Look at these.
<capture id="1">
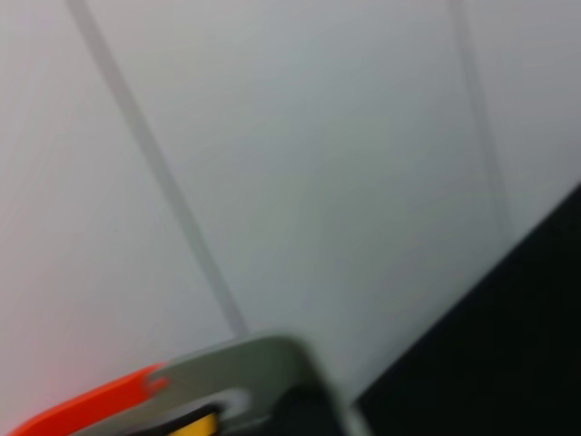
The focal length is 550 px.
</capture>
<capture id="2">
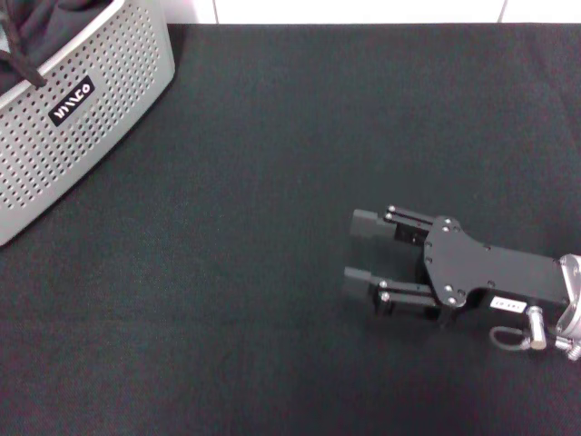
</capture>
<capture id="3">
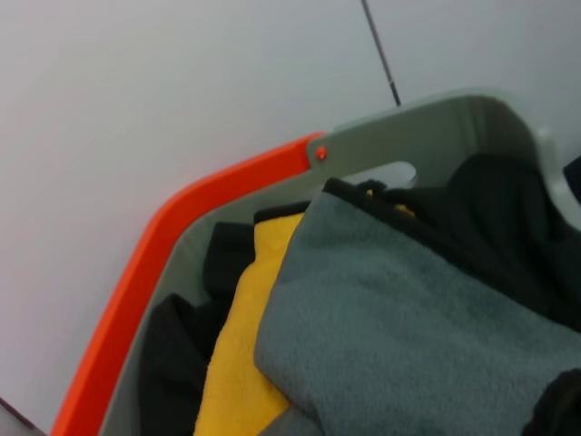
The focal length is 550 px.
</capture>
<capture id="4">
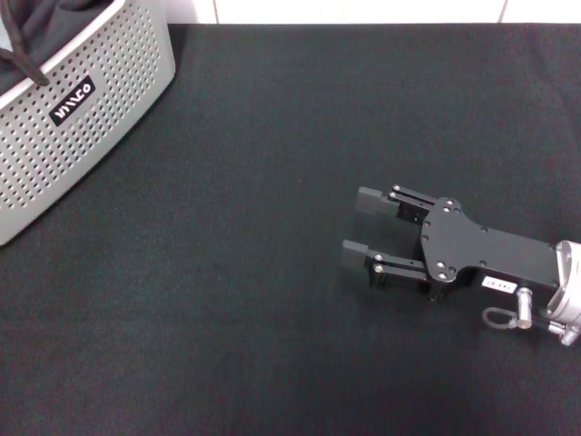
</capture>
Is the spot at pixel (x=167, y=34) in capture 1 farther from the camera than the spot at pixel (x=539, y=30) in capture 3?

no

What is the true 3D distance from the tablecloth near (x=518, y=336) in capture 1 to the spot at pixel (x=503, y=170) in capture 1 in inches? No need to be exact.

9 inches

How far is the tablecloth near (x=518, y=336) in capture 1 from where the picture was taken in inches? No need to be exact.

25 inches

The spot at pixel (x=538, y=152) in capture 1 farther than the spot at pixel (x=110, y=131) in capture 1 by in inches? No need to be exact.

14 inches

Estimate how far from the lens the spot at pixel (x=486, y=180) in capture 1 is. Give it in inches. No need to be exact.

28 inches

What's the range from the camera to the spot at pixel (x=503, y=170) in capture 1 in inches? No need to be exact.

29 inches

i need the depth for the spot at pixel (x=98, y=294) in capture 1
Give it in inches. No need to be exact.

18 inches

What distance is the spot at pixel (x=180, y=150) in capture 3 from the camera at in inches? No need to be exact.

17 inches

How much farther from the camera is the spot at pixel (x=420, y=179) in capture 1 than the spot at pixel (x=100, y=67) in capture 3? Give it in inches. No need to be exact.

9 inches

